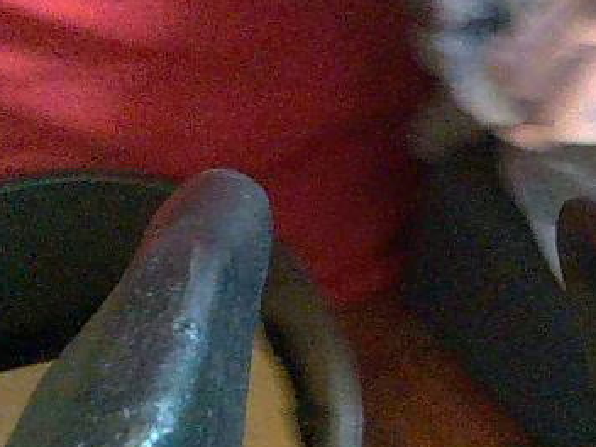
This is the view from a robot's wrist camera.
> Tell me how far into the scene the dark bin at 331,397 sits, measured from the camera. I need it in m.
0.338
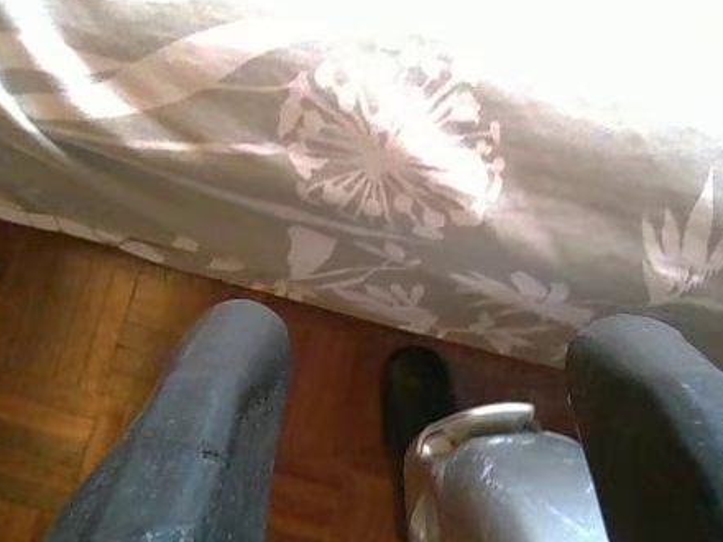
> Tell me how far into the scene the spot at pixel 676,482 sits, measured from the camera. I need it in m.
0.069
